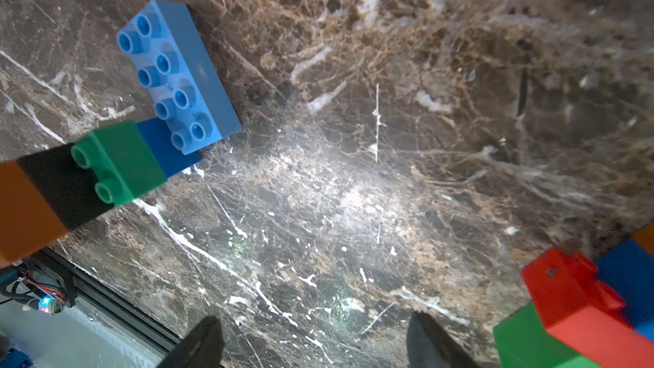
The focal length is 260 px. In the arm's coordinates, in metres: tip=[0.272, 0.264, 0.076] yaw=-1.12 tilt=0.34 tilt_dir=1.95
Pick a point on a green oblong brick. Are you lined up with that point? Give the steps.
Green oblong brick: pixel (111, 150)
Where the gripper would land: (356, 226)
Offset right in the image ~ -0.101 m
Offset up in the image ~ 0.049 m
Image right, in the arm's axes = (cos(yaw), sin(yaw)) = (cos(-1.12), sin(-1.12)) = (0.436, -0.900)
Image up, in the arm's axes = (-sin(yaw), cos(yaw)) = (0.900, 0.436)
Move = offset right * image right + offset up * image up = -0.101 * (0.436, -0.900) + 0.049 * (0.900, 0.436) = (0.000, 0.112) m
Target = tip + move = (0.272, 0.264) + (0.000, 0.112) = (0.272, 0.376) m
Length of the move = sqrt(0.000**2 + 0.112**2) = 0.112 m
Lined up (within 0.02 m)? 0.112 >= 0.02, so no
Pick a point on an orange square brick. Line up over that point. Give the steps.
Orange square brick: pixel (11, 227)
Where the gripper would land: (356, 226)
Offset right in the image ~ -0.109 m
Offset up in the image ~ 0.032 m
Image right, in the arm's axes = (cos(yaw), sin(yaw)) = (cos(-1.12), sin(-1.12)) = (0.436, -0.900)
Image up, in the arm's axes = (-sin(yaw), cos(yaw)) = (0.900, 0.436)
Move = offset right * image right + offset up * image up = -0.109 * (0.436, -0.900) + 0.032 * (0.900, 0.436) = (-0.019, 0.112) m
Target = tip + move = (0.272, 0.264) + (-0.019, 0.112) = (0.253, 0.376) m
Length of the move = sqrt((-0.019)**2 + 0.112**2) = 0.114 m
Lined up before the move (within 0.02 m)? 0.114 >= 0.02, so no
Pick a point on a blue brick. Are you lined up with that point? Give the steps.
Blue brick: pixel (160, 39)
Where the gripper would land: (356, 226)
Offset right in the image ~ -0.098 m
Offset up in the image ~ 0.091 m
Image right, in the arm's axes = (cos(yaw), sin(yaw)) = (cos(-1.12), sin(-1.12)) = (0.436, -0.900)
Image up, in the arm's axes = (-sin(yaw), cos(yaw)) = (0.900, 0.436)
Move = offset right * image right + offset up * image up = -0.098 * (0.436, -0.900) + 0.091 * (0.900, 0.436) = (0.039, 0.128) m
Target = tip + move = (0.272, 0.264) + (0.039, 0.128) = (0.311, 0.392) m
Length of the move = sqrt(0.039**2 + 0.128**2) = 0.134 m
Lined up (within 0.02 m)? 0.134 >= 0.02, so no
